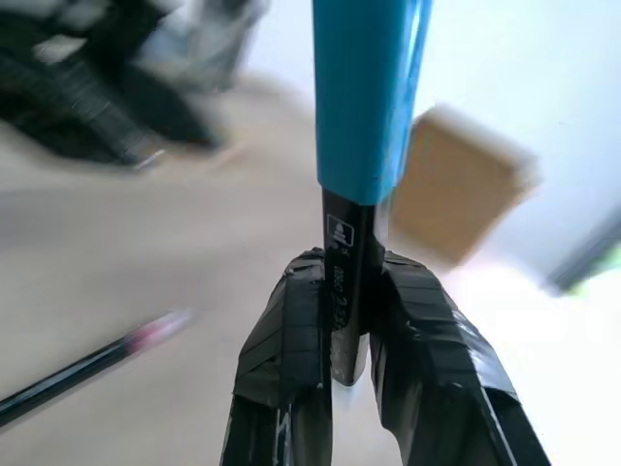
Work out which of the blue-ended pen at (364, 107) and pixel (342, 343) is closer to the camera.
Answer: The blue-ended pen at (364, 107)
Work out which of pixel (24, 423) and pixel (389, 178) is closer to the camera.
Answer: Pixel (389, 178)
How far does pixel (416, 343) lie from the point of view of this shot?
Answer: 6.1 cm
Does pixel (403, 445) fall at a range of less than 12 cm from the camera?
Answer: Yes
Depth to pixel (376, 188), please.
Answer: 6.2 cm
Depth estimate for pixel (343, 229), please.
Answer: 6.8 cm
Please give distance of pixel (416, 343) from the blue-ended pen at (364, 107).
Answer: 3.7 cm
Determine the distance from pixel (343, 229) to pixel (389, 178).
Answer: 1.2 cm
